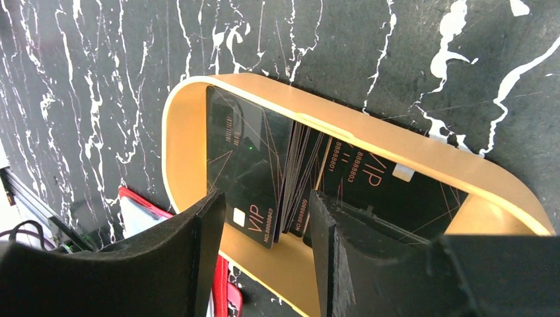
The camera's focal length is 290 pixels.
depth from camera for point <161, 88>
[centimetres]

22.5

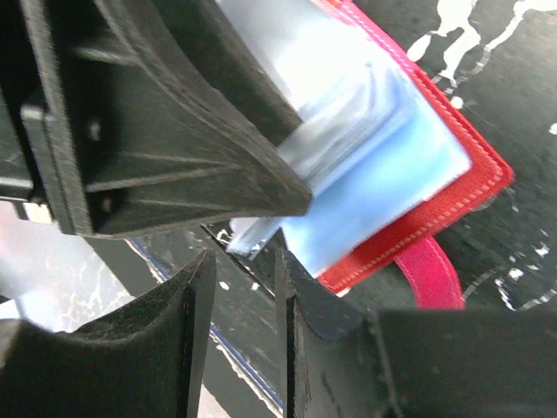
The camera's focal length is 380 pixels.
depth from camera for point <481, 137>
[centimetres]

14.9

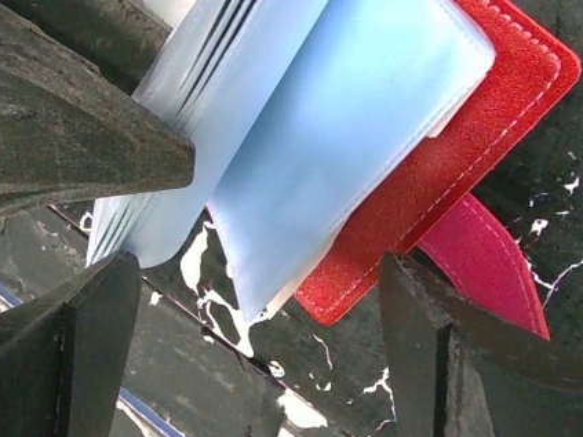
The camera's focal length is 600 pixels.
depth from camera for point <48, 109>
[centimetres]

10.0

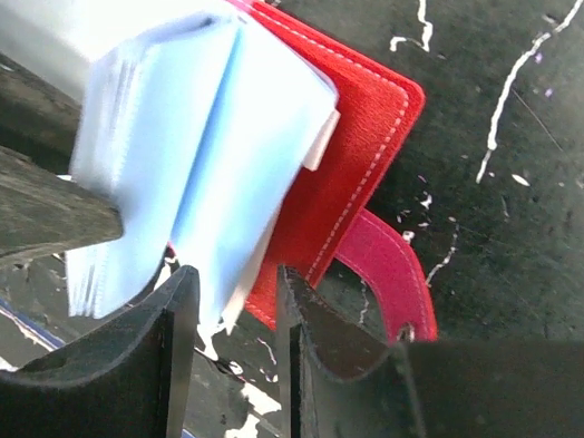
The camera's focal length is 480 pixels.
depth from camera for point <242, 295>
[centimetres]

16.6

